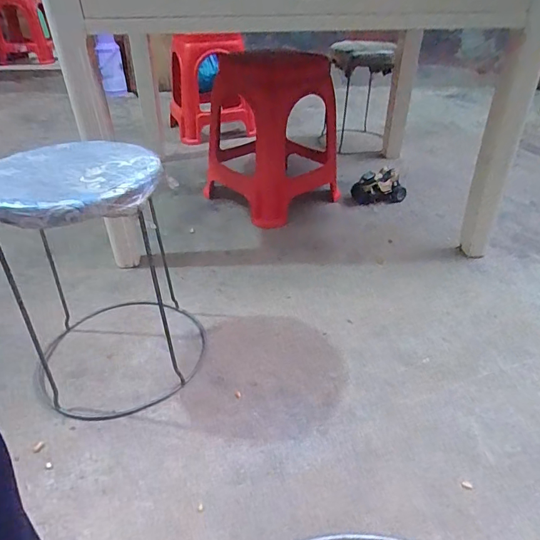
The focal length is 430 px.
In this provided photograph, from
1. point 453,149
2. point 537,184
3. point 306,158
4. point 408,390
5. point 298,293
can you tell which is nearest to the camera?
point 408,390

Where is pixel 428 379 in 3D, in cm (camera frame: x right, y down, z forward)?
(32.6, 22.4, 88.7)

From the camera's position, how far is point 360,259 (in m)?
1.264

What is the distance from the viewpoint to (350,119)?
239.2 centimetres

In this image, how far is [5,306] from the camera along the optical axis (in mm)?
1064

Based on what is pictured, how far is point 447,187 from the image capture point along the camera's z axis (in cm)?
169.8

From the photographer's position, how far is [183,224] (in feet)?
4.741

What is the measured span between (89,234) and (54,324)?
0.358m

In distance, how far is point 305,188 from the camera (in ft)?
4.753

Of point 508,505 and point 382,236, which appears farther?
point 382,236

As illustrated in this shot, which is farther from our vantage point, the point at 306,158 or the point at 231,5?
the point at 306,158

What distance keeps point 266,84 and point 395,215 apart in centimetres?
62.8

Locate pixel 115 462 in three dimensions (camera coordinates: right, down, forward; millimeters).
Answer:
(-266, 330, 736)

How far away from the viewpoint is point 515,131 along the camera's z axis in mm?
1112

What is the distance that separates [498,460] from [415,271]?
1.905 ft

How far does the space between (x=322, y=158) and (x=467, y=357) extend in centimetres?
84.8

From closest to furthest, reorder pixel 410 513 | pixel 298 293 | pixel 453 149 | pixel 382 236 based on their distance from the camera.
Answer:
1. pixel 410 513
2. pixel 298 293
3. pixel 382 236
4. pixel 453 149

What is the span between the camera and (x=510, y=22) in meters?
0.954

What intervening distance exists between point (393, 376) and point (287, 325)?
0.266m

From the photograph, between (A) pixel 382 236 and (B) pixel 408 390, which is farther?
(A) pixel 382 236

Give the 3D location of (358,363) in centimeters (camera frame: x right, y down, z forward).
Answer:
(19.0, 19.9, 92.0)

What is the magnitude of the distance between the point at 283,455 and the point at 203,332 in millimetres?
358

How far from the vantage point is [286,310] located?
1.066 m
